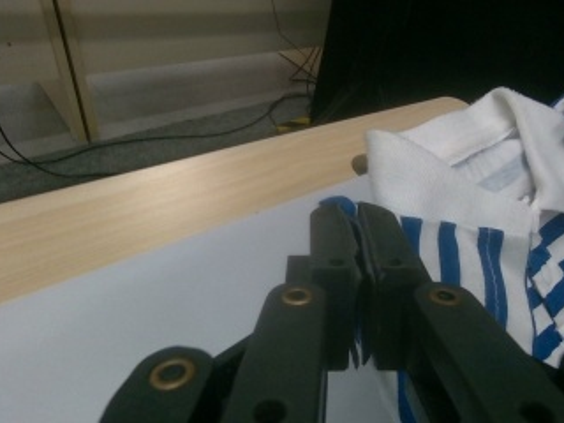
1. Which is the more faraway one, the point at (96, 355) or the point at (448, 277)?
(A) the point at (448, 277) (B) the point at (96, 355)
(B)
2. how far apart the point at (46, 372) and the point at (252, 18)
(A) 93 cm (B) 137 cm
(B)
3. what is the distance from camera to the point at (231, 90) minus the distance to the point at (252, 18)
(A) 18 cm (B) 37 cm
(B)
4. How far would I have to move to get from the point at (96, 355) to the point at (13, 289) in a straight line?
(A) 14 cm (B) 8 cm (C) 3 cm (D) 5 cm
(B)
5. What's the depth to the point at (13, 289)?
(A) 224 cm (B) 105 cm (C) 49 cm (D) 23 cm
(D)
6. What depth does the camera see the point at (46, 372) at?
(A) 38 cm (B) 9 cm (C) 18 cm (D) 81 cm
(C)
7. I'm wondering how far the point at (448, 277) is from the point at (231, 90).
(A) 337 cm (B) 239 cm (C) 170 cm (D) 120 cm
(C)
